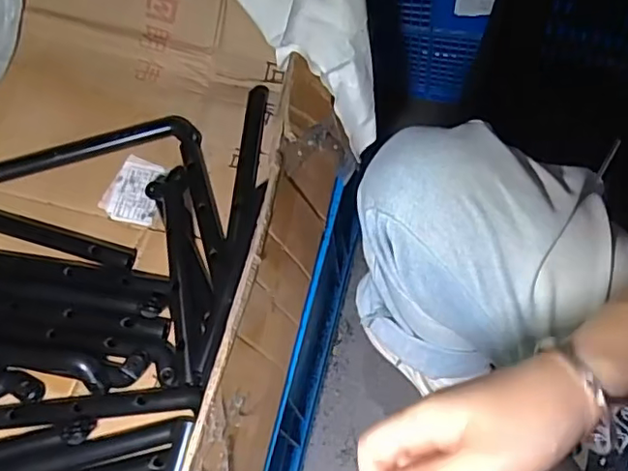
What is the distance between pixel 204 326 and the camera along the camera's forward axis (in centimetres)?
62.6

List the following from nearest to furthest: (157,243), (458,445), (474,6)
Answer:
(458,445), (157,243), (474,6)

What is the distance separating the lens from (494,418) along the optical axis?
0.276 metres

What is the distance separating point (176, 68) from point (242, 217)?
25.6cm

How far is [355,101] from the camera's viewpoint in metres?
0.689

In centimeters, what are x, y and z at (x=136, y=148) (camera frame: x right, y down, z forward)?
(-21.9, -10.8, 74.5)

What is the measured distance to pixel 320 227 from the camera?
0.685 meters

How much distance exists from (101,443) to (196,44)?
503 millimetres

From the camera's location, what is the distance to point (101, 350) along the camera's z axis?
24.80 inches

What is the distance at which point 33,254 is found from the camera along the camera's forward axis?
68.9cm

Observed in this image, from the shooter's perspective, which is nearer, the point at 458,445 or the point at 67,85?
the point at 458,445

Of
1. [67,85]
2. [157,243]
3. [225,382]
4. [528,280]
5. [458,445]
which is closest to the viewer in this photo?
[458,445]

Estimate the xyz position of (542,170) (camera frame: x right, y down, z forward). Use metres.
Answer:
(0.179, -0.051, 0.446)

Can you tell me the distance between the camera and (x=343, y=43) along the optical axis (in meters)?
0.645

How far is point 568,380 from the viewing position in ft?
0.918

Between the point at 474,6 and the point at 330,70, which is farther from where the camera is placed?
the point at 474,6

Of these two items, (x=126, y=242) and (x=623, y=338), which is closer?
(x=623, y=338)

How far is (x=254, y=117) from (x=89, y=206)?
0.744 ft

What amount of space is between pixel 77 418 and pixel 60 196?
10.81 inches

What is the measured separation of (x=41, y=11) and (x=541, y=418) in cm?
77.2

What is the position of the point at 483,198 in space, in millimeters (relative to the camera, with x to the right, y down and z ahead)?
(126, -27, 427)

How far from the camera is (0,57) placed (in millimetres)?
759

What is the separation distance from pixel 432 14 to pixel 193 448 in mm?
715
